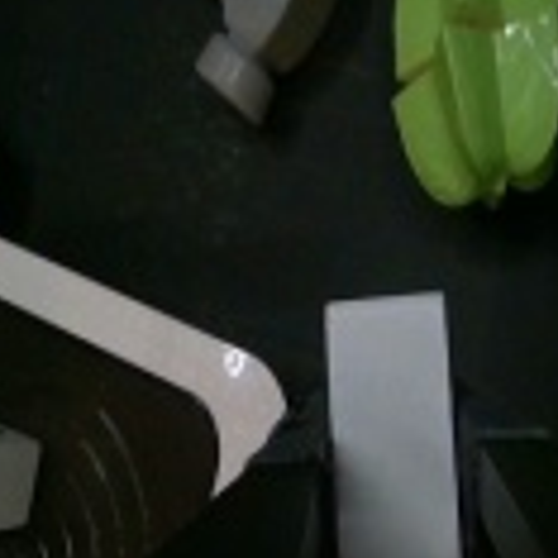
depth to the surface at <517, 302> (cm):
22.0
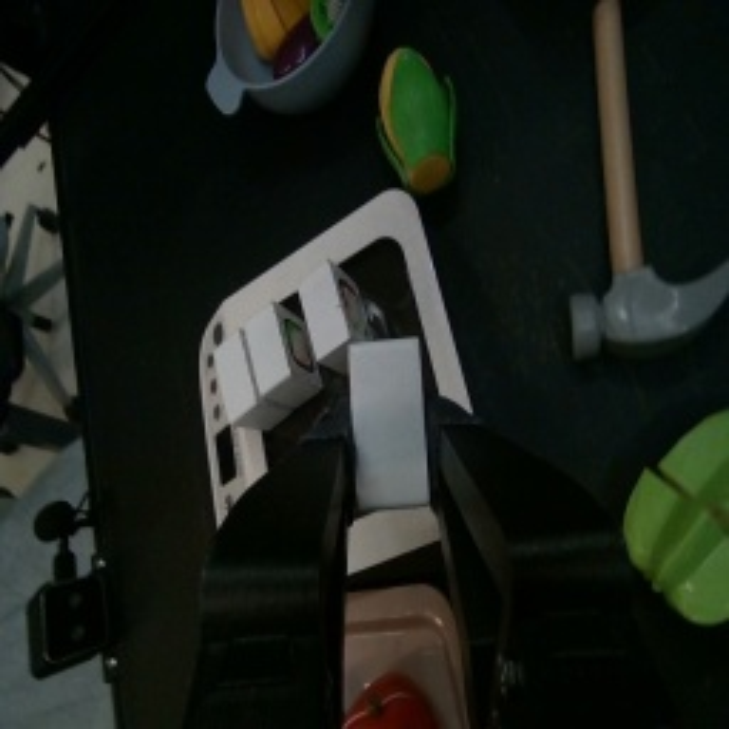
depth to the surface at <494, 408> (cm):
24.8
